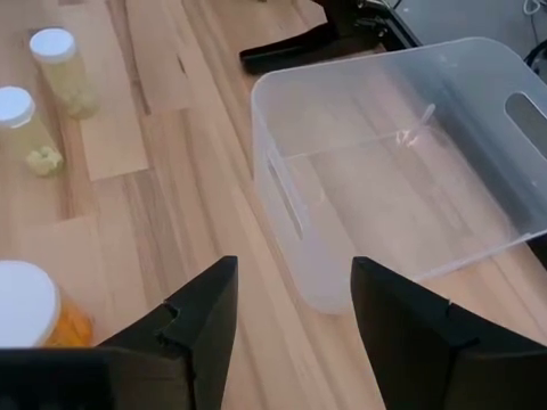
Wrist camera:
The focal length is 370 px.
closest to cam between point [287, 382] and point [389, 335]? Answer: point [389, 335]
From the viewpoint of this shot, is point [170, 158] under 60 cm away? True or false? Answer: true
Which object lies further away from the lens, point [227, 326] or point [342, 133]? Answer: point [342, 133]
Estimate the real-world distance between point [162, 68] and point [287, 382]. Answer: approx. 26.8 cm
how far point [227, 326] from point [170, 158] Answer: approx. 21.1 cm
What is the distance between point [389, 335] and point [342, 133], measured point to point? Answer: approx. 24.5 cm
